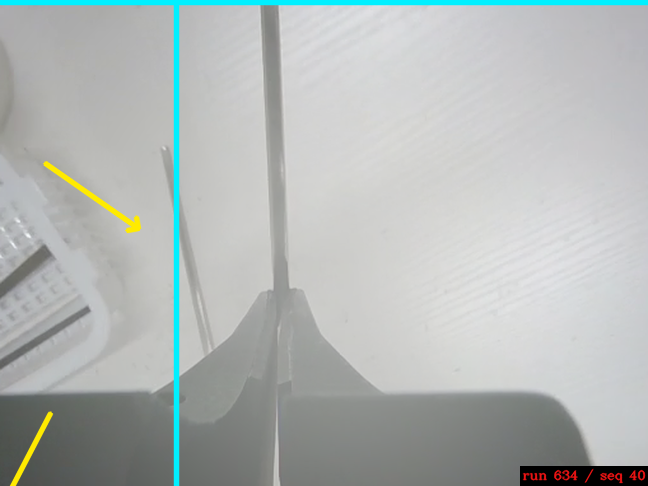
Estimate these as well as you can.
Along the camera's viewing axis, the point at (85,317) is 25 cm out.
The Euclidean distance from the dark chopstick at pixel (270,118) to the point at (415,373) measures 14 cm.
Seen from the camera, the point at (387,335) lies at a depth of 24 cm.
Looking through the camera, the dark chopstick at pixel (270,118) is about 22 cm away.
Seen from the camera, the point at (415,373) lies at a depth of 25 cm.
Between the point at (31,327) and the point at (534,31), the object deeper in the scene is the point at (31,327).
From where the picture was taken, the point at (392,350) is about 25 cm away.
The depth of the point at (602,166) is 22 cm.
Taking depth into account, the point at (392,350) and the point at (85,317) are 15 cm apart.
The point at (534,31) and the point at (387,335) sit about 15 cm from each other.
